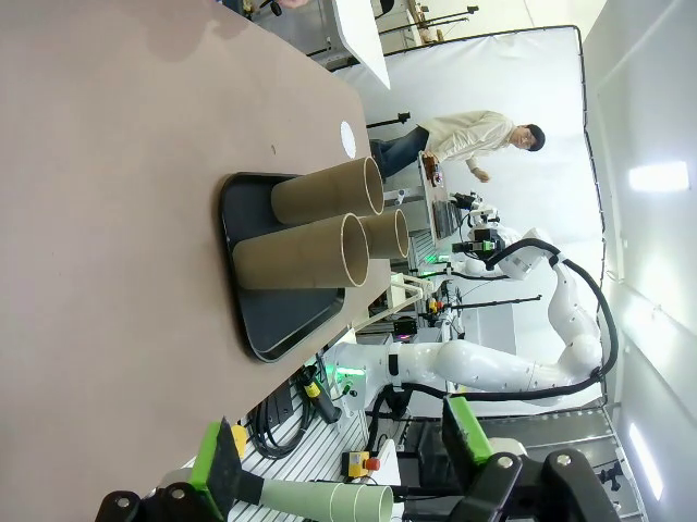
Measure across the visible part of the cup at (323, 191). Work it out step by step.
Physical size: about 16.1 cm
Opposite edges: (272, 198), (381, 185)
Size in pixels = sqrt((381 - 272)^2 + (198 - 185)^2) = 110 px
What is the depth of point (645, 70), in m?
1.990
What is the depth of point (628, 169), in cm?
255.4
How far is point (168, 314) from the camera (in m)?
0.367
